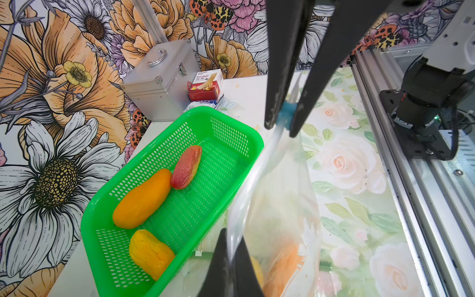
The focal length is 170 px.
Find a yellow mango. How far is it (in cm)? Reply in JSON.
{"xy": [144, 199], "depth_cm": 38.7}
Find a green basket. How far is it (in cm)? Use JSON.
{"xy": [192, 208], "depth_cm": 41.0}
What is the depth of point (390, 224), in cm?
30.1
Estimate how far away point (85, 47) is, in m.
0.449
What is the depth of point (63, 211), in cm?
40.8
